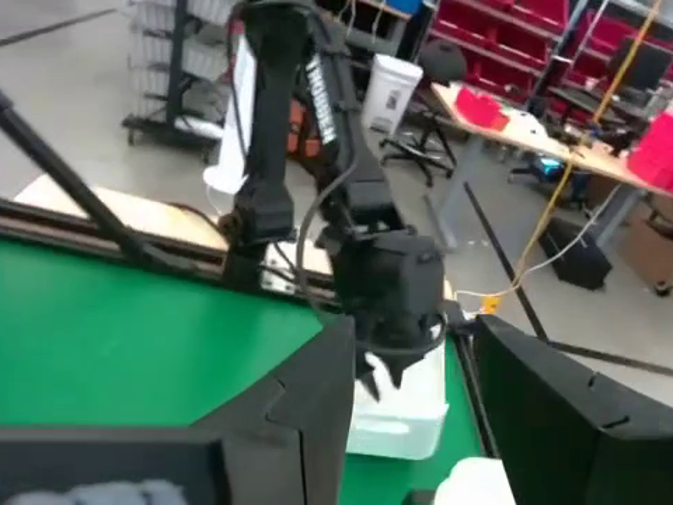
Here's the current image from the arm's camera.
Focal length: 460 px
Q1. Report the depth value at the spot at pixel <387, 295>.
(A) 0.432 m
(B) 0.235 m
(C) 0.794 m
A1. A

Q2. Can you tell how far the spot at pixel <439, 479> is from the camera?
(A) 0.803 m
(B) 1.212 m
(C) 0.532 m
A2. C

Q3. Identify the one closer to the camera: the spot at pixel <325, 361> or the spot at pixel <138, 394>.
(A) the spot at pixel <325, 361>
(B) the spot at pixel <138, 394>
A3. A

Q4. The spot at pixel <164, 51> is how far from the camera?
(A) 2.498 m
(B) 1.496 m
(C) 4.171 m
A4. A

